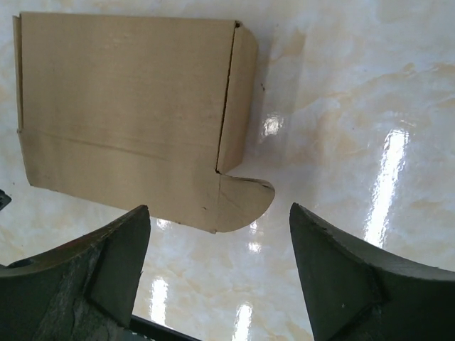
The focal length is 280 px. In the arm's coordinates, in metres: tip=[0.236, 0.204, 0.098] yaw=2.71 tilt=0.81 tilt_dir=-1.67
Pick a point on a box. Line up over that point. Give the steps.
Box: at (133, 104)
Going straight down, the gripper lands at: (239, 196)
Error right in the image ~ -0.074 m
Error up in the image ~ 0.061 m
Image right, in the arm's axes = (cos(yaw), sin(yaw)) = (cos(2.71), sin(2.71)) = (-0.908, 0.418)
Image up, in the arm's axes = (-sin(yaw), cos(yaw)) = (-0.418, -0.908)
Move = error right * image right + error up * image up = -0.074 * (-0.908, 0.418) + 0.061 * (-0.418, -0.908) = (0.042, -0.086) m
Goal = tip + move = (0.236, 0.204) + (0.042, -0.086) = (0.278, 0.118) m
Length of the move = sqrt(0.042**2 + (-0.086)**2) = 0.096 m
Lined up before the move (within 0.02 m)? 0.096 >= 0.02, so no
